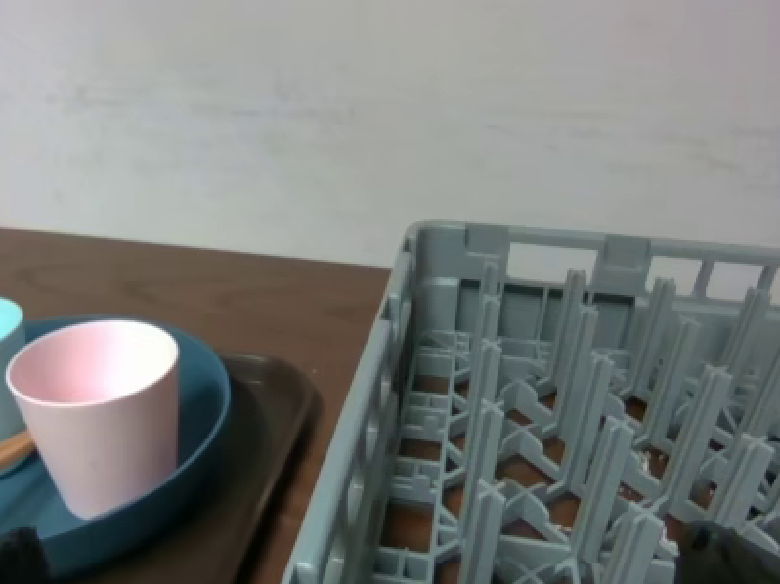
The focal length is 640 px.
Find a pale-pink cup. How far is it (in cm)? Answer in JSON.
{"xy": [94, 374], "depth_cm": 32.4}
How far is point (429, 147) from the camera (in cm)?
56.6
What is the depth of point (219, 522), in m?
0.331
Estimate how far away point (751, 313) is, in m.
0.421
